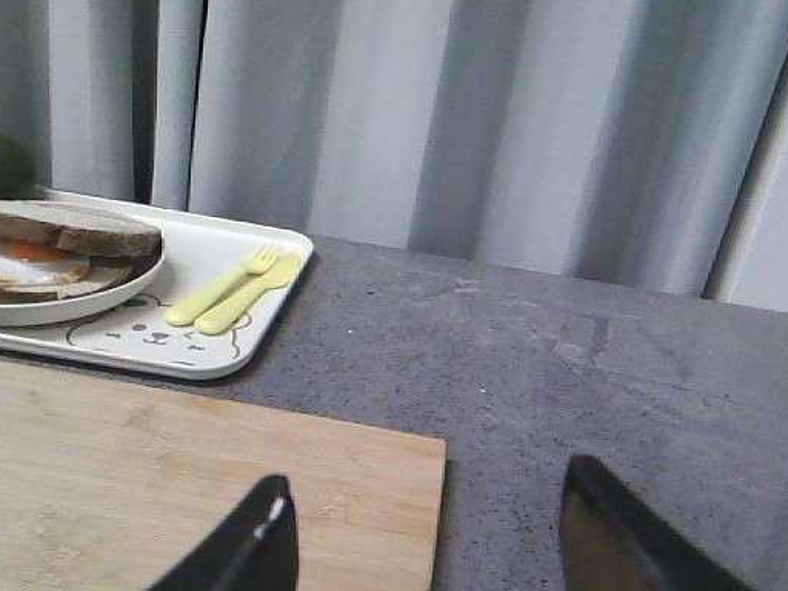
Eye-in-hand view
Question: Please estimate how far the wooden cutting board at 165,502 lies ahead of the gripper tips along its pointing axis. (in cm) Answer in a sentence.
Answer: Moving straight along its axis, the tool tip reaches the level of the wooden cutting board at 165,502 after 21.6 cm.

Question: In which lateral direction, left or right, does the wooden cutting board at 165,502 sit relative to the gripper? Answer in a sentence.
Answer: To grasp the wooden cutting board at 165,502, the jaws have to slide left.

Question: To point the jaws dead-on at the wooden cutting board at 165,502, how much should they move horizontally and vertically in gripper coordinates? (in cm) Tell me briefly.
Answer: It's 12.8 cm left and 14.4 cm down.

